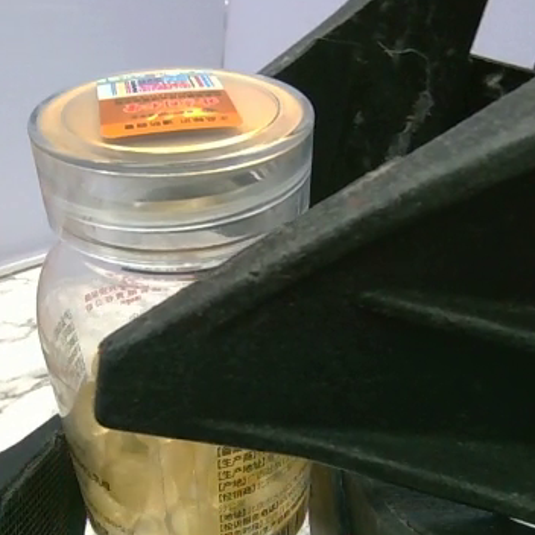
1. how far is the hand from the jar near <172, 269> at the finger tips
about 7.2 centimetres
